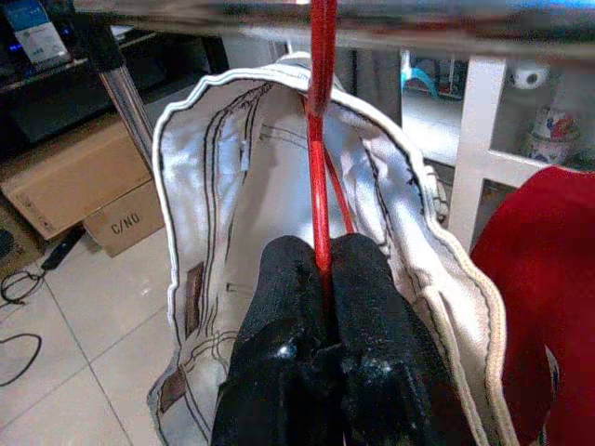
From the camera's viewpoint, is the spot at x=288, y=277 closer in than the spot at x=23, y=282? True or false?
true

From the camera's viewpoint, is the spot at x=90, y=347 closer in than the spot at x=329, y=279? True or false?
false

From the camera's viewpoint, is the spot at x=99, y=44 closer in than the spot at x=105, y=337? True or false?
true

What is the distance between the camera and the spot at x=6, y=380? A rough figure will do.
103 cm

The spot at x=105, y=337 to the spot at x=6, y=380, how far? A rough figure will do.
27 cm

